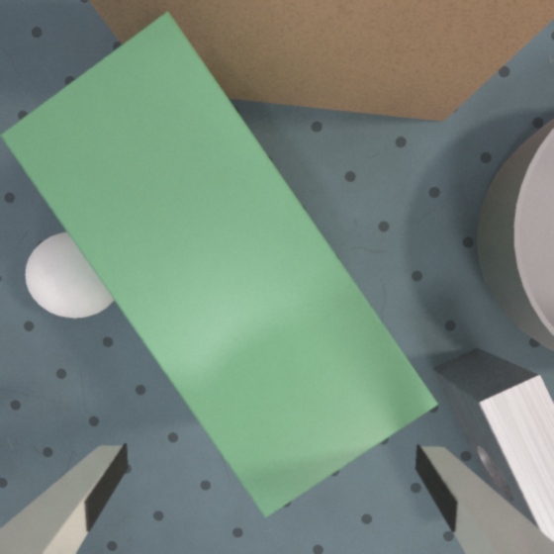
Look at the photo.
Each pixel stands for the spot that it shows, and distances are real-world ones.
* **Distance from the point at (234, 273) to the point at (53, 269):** 9.8 centimeters
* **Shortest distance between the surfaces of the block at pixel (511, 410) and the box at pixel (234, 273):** 3.4 centimeters
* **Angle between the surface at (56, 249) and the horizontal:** 34°
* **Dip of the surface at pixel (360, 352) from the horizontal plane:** 0°
